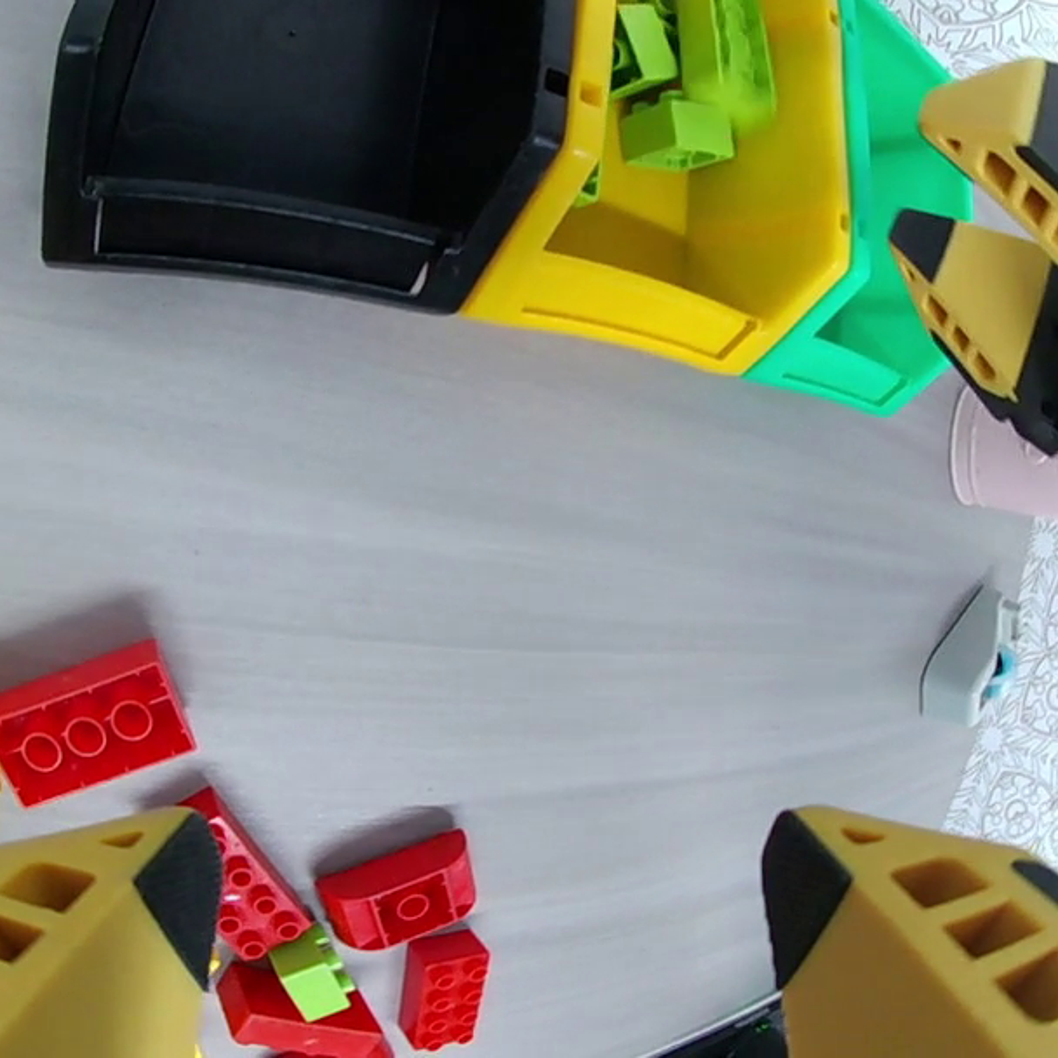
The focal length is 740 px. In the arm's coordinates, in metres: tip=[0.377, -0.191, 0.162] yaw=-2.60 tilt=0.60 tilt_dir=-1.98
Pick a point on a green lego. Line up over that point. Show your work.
Green lego: at (312, 975)
Where the gripper would land: (236, 603)
Gap right in the picture ≈ 0.004 m
Gap up in the picture ≈ -0.140 m
Picture right, in the arm's axes = (cos(yaw), sin(yaw)) = (cos(-2.60), sin(-2.60)) = (-0.857, -0.516)
Picture up, in the arm's axes = (-sin(yaw), cos(yaw)) = (0.516, -0.857)
Move = gap right · picture right + gap up · picture up = 0.004 · (-0.857, -0.516) + (-0.140) · (0.516, -0.857) = (-0.076, 0.118) m
New position = tip + move = (0.377, -0.191) + (-0.076, 0.118) = (0.301, -0.073) m
Distance to move = √((-0.076)² + 0.118²) = 0.140 m
Lined up to begin with (within 0.02 m)? 0.140 ≥ 0.02, so no
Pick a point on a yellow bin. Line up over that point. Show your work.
Yellow bin: at (698, 267)
Where the gripper would land: (236, 603)
Gap right in the picture ≈ 0.175 m
Gap up in the picture ≈ 0.119 m
Picture right, in the arm's axes = (cos(yaw), sin(yaw)) = (cos(-2.60), sin(-2.60)) = (-0.857, -0.516)
Picture up, in the arm's axes = (-sin(yaw), cos(yaw)) = (0.516, -0.857)
Move = gap right · picture right + gap up · picture up = 0.175 · (-0.857, -0.516) + 0.119 · (0.516, -0.857) = (-0.089, -0.192) m
New position = tip + move = (0.377, -0.191) + (-0.089, -0.192) = (0.288, -0.383) m
Distance to move = √((-0.089)² + (-0.192)²) = 0.212 m
Lined up to begin with (within 0.02 m)? 0.212 ≥ 0.02, so no
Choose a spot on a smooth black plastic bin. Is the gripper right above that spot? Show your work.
Smooth black plastic bin: at (331, 145)
Where the gripper would land: (236, 603)
Gap right in the picture ≈ 0.029 m
Gap up in the picture ≈ 0.145 m
Picture right, in the arm's axes = (cos(yaw), sin(yaw)) = (cos(-2.60), sin(-2.60)) = (-0.857, -0.516)
Picture up, in the arm's axes = (-sin(yaw), cos(yaw)) = (0.516, -0.857)
Move = gap right · picture right + gap up · picture up = 0.029 · (-0.857, -0.516) + 0.145 · (0.516, -0.857) = (0.050, -0.139) m
New position = tip + move = (0.377, -0.191) + (0.050, -0.139) = (0.427, -0.330) m
Distance to move = √(0.050² + (-0.139)²) = 0.148 m
Lined up (within 0.02 m)? 0.148 ≥ 0.02, so no
